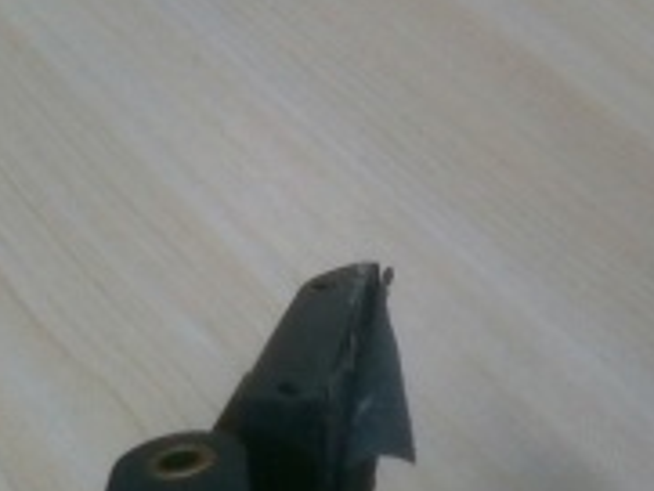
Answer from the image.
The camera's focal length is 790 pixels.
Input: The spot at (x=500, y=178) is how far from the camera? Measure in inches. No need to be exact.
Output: Its depth is about 7 in.
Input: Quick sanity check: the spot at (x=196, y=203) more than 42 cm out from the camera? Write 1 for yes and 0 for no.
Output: 0
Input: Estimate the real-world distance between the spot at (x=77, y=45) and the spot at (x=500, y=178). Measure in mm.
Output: ~105 mm
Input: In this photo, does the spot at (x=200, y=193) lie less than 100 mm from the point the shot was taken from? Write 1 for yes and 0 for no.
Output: 0
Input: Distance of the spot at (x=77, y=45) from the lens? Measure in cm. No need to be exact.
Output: 20 cm or so.
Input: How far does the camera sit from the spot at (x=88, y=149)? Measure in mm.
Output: Roughly 184 mm from the viewpoint.
